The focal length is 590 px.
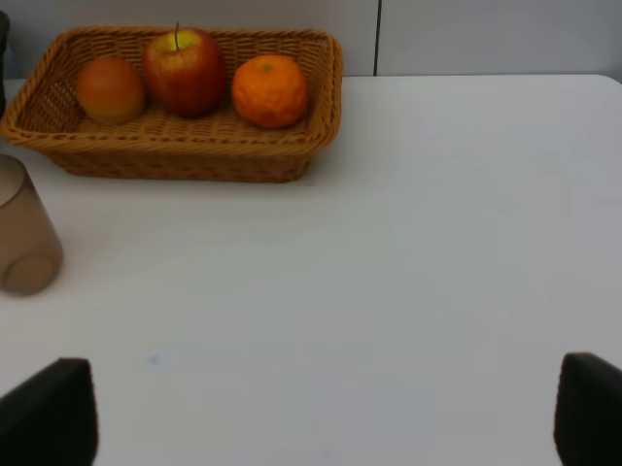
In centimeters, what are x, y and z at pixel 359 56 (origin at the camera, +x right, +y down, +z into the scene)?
(5.2, -20.1, 67.2)

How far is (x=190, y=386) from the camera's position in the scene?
0.422 meters

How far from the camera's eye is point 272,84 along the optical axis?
0.568 meters

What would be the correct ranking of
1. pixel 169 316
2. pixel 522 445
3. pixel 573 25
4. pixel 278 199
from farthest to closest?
pixel 573 25, pixel 278 199, pixel 169 316, pixel 522 445

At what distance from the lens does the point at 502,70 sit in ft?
2.260

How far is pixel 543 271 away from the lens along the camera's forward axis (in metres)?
0.496

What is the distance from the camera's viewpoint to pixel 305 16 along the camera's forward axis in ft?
2.092

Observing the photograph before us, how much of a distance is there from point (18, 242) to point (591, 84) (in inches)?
23.99

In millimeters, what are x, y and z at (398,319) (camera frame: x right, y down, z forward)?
(67, 67, 462)

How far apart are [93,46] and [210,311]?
34.6 cm

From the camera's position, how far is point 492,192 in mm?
560

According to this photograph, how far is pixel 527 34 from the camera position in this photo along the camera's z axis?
656 millimetres

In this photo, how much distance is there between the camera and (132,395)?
1.369 feet

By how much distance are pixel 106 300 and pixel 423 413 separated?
0.844 feet

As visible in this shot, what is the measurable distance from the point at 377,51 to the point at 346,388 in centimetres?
40.2

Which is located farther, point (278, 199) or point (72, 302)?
point (278, 199)

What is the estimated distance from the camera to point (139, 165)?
54.2cm

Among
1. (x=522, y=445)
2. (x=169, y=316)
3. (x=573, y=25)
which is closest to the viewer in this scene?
(x=522, y=445)

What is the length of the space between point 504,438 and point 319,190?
0.881 ft

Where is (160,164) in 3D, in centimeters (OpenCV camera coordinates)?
(-13.8, -6.3, 53.9)

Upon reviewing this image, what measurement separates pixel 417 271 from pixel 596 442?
39.6 centimetres

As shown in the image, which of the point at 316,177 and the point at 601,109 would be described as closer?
the point at 316,177

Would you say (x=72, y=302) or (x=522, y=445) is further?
(x=72, y=302)
